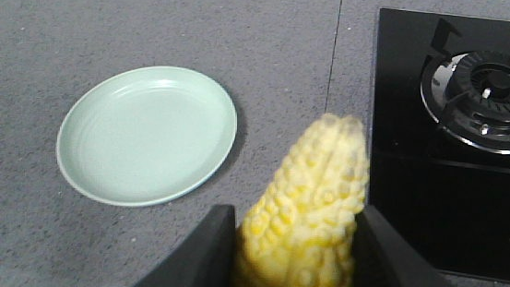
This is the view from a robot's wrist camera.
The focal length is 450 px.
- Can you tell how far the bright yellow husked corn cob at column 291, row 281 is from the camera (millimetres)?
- It's roughly 100 millimetres from the lens.
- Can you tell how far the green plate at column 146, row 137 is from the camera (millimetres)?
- It's roughly 542 millimetres from the lens.
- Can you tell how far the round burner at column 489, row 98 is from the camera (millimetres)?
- It's roughly 559 millimetres from the lens.
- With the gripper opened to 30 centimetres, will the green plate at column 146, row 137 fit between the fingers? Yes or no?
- yes
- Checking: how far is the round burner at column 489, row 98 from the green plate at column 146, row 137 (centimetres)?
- About 41.6 centimetres apart.
